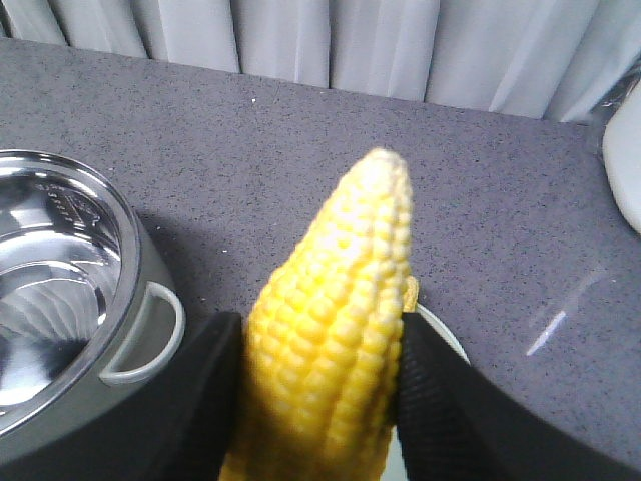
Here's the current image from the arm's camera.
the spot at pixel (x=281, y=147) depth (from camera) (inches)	23.5
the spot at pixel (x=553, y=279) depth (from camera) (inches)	18.8
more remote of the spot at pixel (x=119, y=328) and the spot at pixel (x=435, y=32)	spot at pixel (x=435, y=32)
